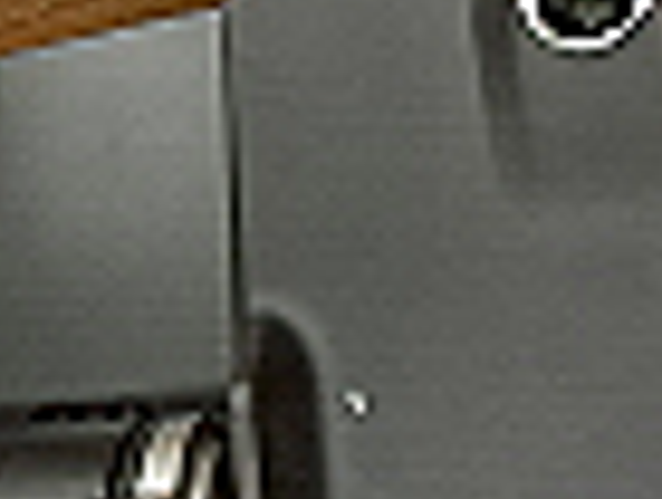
How far from the surface at <388, 23> is the surface at <33, 494>? A rough figure will do.
Answer: About 0.29 meters, straight-line.
For my depth test, please say which of the surface at <417, 340> and the surface at <33, 494> is the farther object.
Answer: The surface at <417, 340> is more distant.
How far back from the lens is the surface at <388, 23>? A rough figure will do.
Answer: Roughly 0.45 meters from the viewpoint.
At what distance from the camera does the surface at <609, 177> appear? A rough figure will do.
Answer: 0.42 meters from the camera.
